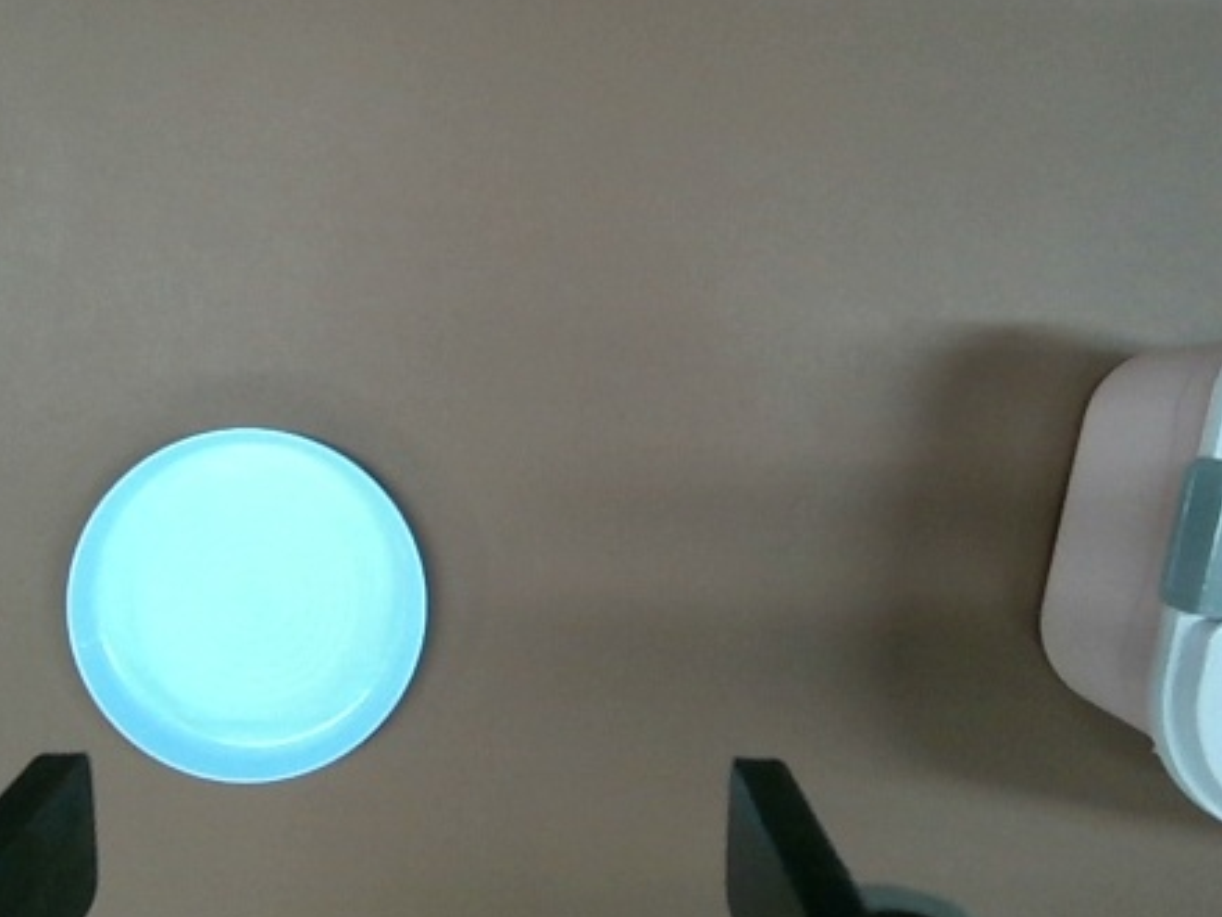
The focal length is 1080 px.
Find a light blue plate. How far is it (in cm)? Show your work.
Location: (243, 579)
Endpoints: (122, 480), (373, 732)
Size in pixels = sqrt((373 - 122)**2 + (732 - 480)**2) = 356 px
Physical size ~ 18.6 cm
Distance from the camera = focal length * physical size / size in pixels = 1080 * 18.6 / 356 = 56.4 cm
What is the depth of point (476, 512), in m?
0.583
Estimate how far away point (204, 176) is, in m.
0.572
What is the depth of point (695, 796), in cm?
59.2
